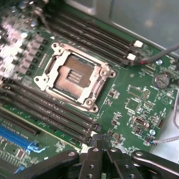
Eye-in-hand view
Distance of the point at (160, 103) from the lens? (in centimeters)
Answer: about 20.6 cm
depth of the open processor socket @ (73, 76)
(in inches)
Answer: about 8.4 in
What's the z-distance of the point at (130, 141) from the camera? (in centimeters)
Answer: about 20.5 cm
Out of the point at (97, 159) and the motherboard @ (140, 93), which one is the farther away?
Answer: the motherboard @ (140, 93)
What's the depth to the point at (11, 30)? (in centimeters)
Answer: about 22.4 cm
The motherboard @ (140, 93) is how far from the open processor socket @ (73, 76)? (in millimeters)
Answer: about 99 mm
